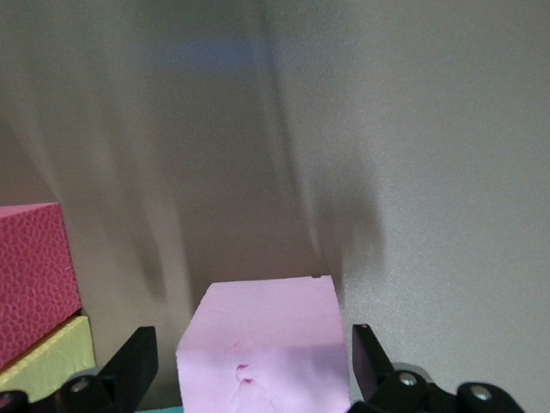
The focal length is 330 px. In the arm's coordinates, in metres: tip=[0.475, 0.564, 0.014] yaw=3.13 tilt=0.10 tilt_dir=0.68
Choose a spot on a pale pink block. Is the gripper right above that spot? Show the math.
Pale pink block: at (262, 340)
Spot straight below the gripper: (255, 329)
Error right in the picture ≈ 0.009 m
Error up in the picture ≈ 0.018 m, after correcting for the viewing angle (in raw pixels, the point is below the landing spot)
Picture right, in the arm's axes = (cos(yaw), sin(yaw)) = (cos(3.13), sin(3.13)) = (-1.000, 0.012)
Picture up, in the arm's axes = (-sin(yaw), cos(yaw)) = (-0.012, -1.000)
Move = error right × picture right + error up × picture up = 0.009 × (-1.000, 0.012) + 0.018 × (-0.012, -1.000) = (-0.009, -0.018) m
Goal = tip + move = (0.475, 0.564) + (-0.009, -0.018) = (0.466, 0.546) m
Length of the move = √((-0.009)² + (-0.018)²) = 0.02012 m
Lined up (within 0.02 m)? 0.02012 ≥ 0.02, so no
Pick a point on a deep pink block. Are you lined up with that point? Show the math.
Deep pink block: at (30, 271)
Spot straight below the gripper: (255, 329)
Error right in the picture ≈ -0.102 m
Error up in the picture ≈ 0.032 m
Picture right, in the arm's axes = (cos(yaw), sin(yaw)) = (cos(3.13), sin(3.13)) = (-1.000, 0.012)
Picture up, in the arm's axes = (-sin(yaw), cos(yaw)) = (-0.012, -1.000)
Move = error right × picture right + error up × picture up = -0.102 × (-1.000, 0.012) + 0.032 × (-0.012, -1.000) = (0.102, -0.033) m
Goal = tip + move = (0.475, 0.564) + (0.102, -0.033) = (0.577, 0.531) m
Length of the move = √(0.102² + (-0.033)²) = 0.107 m
Lined up (within 0.02 m)? 0.107 ≥ 0.02, so no
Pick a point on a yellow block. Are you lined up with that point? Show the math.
Yellow block: at (47, 356)
Spot straight below the gripper: (255, 329)
Error right in the picture ≈ -0.096 m
Error up in the picture ≈ -0.008 m
Picture right, in the arm's axes = (cos(yaw), sin(yaw)) = (cos(3.13), sin(3.13)) = (-1.000, 0.012)
Picture up, in the arm's axes = (-sin(yaw), cos(yaw)) = (-0.012, -1.000)
Move = error right × picture right + error up × picture up = -0.096 × (-1.000, 0.012) + (-0.008) × (-0.012, -1.000) = (0.096, 0.007) m
Goal = tip + move = (0.475, 0.564) + (0.096, 0.007) = (0.571, 0.571) m
Length of the move = √(0.096² + 0.007²) = 0.096 m
Lined up (within 0.02 m)? 0.096 ≥ 0.02, so no
